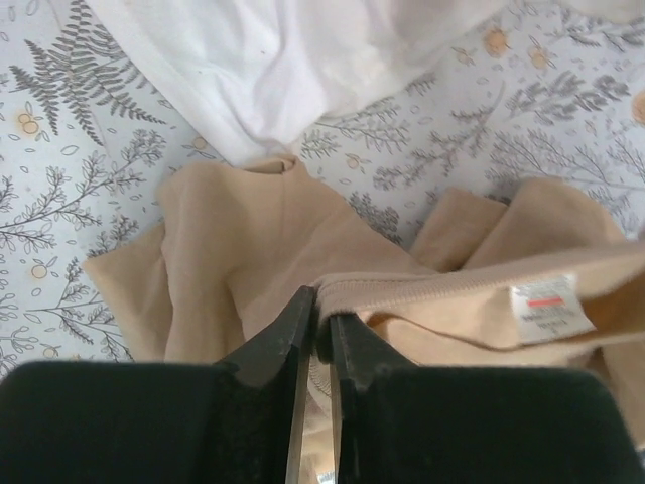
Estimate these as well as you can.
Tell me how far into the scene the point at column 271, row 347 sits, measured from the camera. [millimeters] Its depth is about 89 millimeters.
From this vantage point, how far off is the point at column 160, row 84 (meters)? Maybe 0.259 meters.
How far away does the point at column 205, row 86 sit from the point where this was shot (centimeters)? 26.1 centimeters or so.
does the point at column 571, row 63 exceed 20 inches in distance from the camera nope
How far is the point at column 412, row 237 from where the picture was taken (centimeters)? 29.3 centimeters from the camera.
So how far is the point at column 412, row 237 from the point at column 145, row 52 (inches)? 8.8 inches or so.
